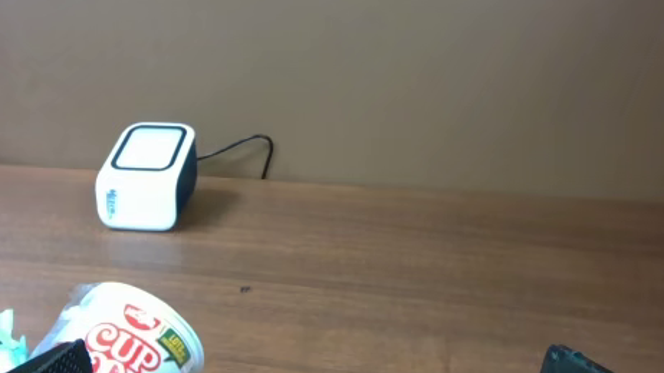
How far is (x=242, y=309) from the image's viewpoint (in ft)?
1.289

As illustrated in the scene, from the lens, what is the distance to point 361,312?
1.297ft

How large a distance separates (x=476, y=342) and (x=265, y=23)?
418 millimetres

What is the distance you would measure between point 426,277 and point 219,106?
345 millimetres

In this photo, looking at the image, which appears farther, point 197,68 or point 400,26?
point 197,68

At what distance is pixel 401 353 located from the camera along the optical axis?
13.90 inches

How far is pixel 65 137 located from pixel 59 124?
0.019 meters

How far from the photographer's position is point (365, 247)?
19.32 inches

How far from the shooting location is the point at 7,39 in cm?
59.1

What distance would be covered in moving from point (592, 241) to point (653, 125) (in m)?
0.178

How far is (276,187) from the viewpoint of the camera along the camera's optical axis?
617mm

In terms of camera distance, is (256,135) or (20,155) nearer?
(256,135)

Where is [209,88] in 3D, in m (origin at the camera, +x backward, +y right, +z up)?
(-0.597, -0.159, 0.127)

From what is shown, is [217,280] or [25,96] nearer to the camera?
[217,280]

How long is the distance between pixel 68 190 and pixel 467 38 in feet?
1.740

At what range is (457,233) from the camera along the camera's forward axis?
52.8 centimetres

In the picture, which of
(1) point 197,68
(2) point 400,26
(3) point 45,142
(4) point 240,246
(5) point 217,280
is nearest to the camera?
(5) point 217,280

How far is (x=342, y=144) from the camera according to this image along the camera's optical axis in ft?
2.021

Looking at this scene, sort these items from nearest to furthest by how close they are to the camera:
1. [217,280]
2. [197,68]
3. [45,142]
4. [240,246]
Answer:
1. [217,280]
2. [240,246]
3. [197,68]
4. [45,142]

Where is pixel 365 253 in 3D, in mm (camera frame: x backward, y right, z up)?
(-482, 34, -69)

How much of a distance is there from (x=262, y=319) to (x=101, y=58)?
1.385ft

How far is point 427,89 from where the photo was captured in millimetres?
577

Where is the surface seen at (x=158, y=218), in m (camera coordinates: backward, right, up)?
(-0.498, -0.188, -0.035)
